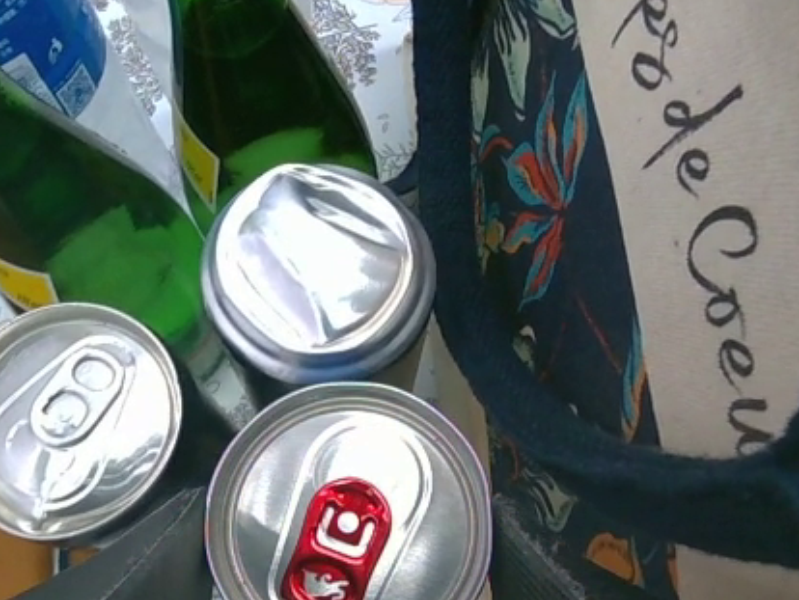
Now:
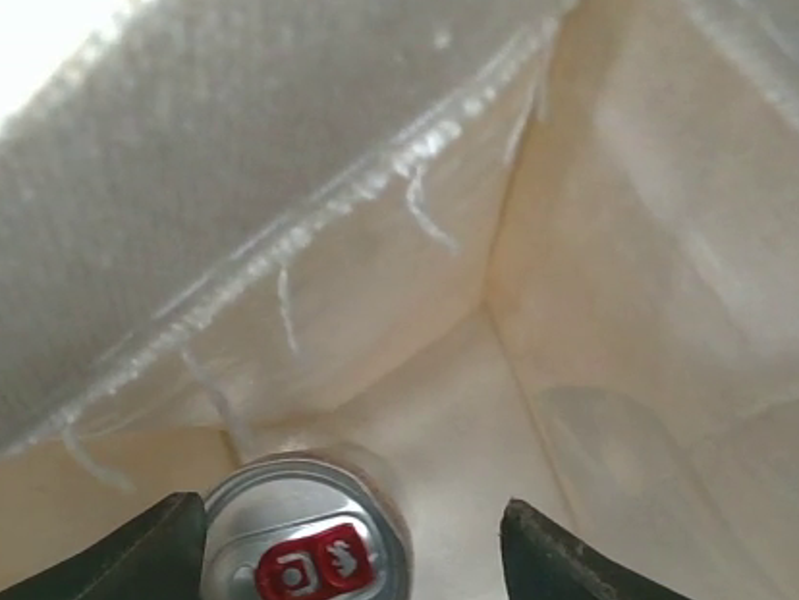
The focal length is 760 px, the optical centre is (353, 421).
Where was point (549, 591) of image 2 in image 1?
on the gripper
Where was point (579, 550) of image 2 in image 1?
on the gripper
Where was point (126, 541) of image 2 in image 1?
on the gripper
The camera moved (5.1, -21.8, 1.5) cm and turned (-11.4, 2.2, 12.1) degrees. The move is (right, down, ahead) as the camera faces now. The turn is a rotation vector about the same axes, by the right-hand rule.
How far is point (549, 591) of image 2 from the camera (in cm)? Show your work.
Match in image 1: it moves with the camera, so can't triangulate
Depth: about 11.2 cm
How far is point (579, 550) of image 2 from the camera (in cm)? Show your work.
Match in image 1: it moves with the camera, so can't triangulate
Depth: about 11.2 cm
